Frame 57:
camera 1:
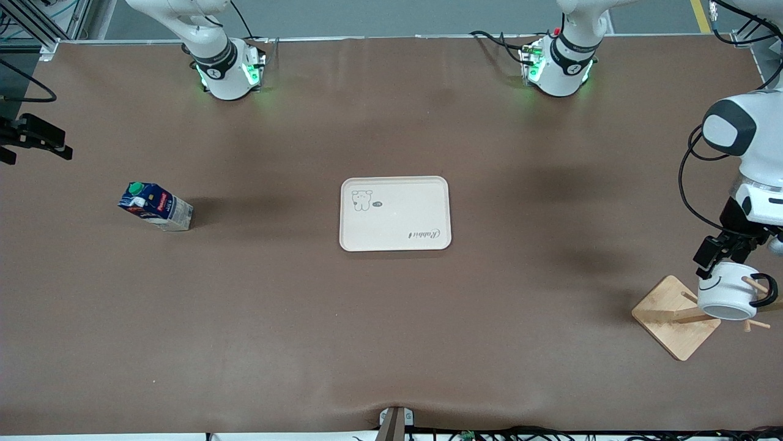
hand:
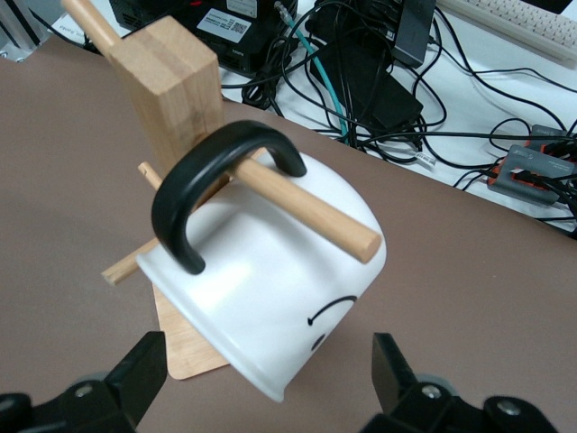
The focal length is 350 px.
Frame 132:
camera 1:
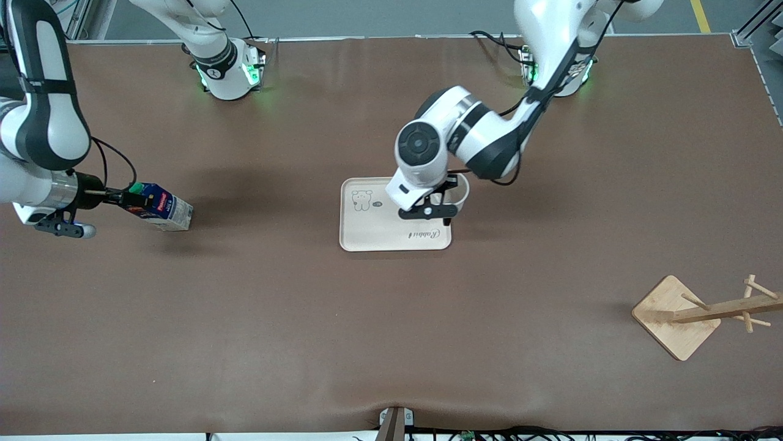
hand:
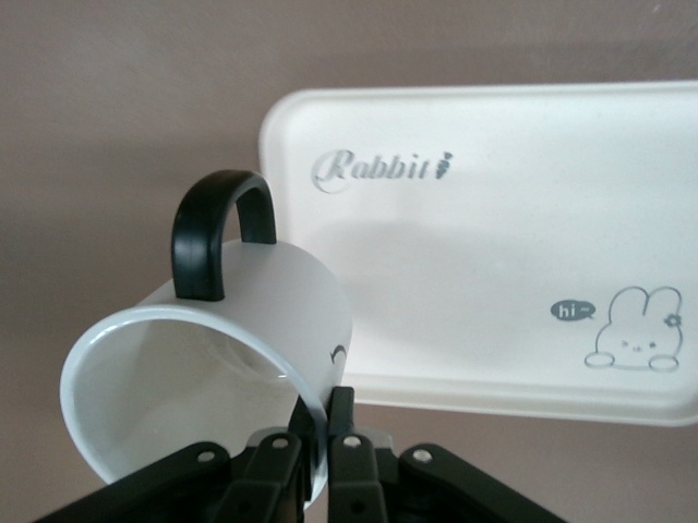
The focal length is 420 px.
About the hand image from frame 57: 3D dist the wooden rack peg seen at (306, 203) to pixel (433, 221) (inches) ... 17
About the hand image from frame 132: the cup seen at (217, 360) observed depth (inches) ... 8
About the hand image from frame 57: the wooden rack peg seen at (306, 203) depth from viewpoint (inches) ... 4
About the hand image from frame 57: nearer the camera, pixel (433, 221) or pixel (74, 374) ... pixel (74, 374)
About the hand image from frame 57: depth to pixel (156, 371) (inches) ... 6
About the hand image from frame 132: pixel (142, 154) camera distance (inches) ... 11
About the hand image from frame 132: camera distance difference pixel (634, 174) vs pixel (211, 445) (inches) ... 5
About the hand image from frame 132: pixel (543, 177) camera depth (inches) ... 10
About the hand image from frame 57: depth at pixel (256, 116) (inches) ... 21
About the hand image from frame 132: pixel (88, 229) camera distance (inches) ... 12
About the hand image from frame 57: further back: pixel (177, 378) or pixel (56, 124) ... pixel (56, 124)
